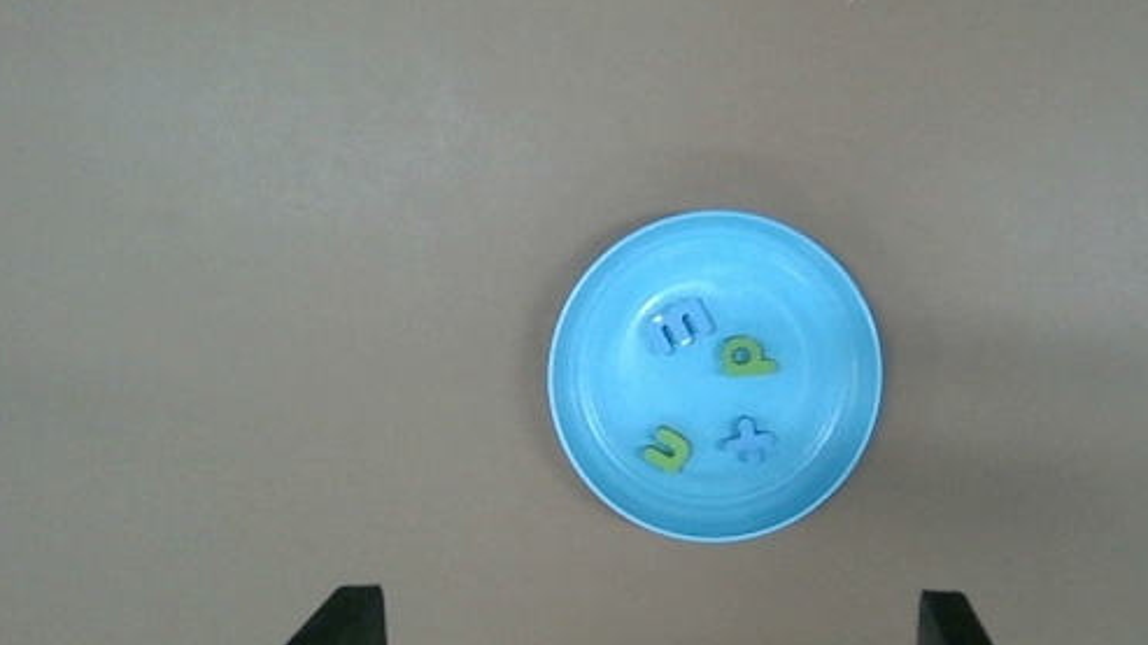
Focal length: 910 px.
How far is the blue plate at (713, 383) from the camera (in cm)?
54.7
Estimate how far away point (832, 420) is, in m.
0.564
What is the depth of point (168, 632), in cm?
55.3
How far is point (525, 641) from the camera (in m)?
0.569
